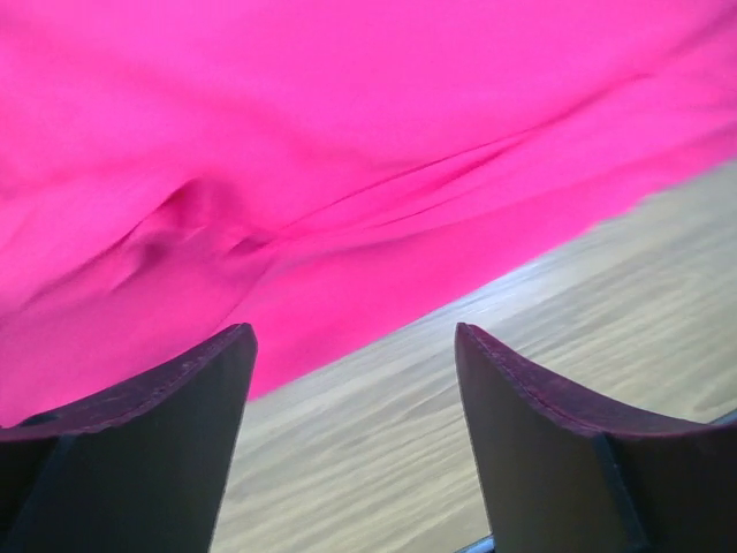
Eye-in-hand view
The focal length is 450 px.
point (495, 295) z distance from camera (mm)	266
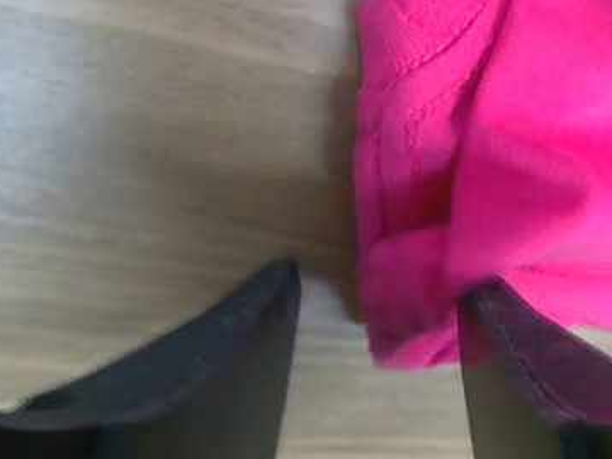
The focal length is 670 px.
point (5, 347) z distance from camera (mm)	150
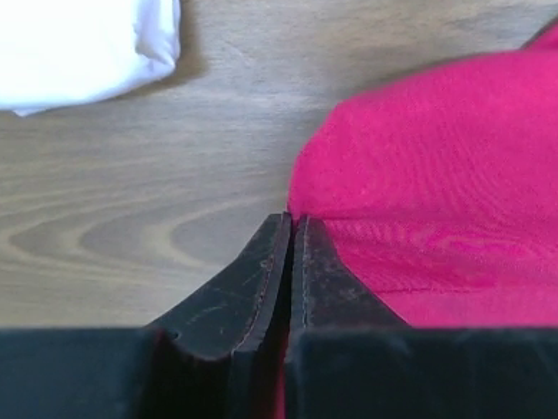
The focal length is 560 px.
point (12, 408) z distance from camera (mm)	33
